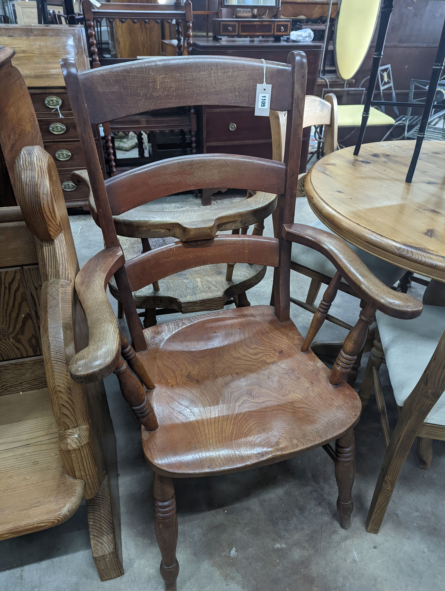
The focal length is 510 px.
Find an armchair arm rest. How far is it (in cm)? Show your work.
Location: (355, 270)
Edge pixels: (284, 224), (415, 317)
Size in pixels = sqrt((415 - 284)**2 + (317 - 224)**2) = 161 px
True size ~ 32.0 cm
Distance from the camera = focal length * true size / size in pixels = 510 * 32.0 / 161 = 101.4 cm
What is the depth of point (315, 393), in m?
1.085
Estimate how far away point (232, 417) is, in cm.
103.5
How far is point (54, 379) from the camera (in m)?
0.904
